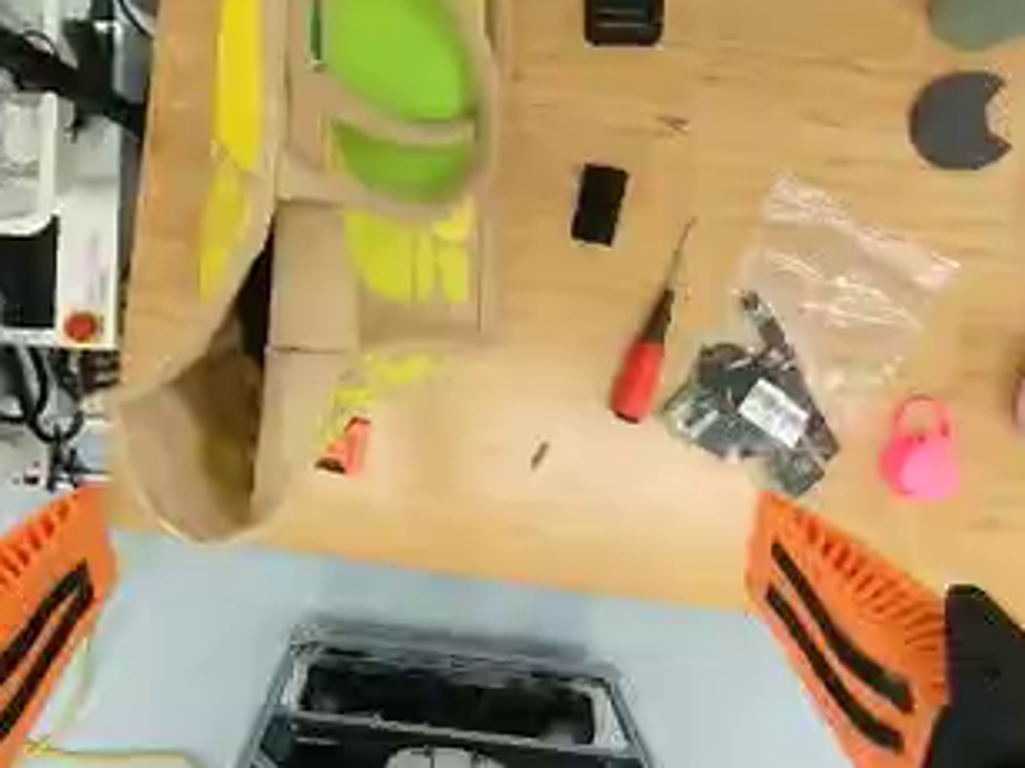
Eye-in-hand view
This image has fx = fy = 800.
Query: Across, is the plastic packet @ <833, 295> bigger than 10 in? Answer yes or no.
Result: No.
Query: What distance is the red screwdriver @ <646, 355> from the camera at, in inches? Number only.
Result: 24.6
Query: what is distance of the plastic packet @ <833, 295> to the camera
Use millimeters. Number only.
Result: 637
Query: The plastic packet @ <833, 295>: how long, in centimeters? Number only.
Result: 21.3
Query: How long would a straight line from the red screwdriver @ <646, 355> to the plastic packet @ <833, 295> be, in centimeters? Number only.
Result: 16.1
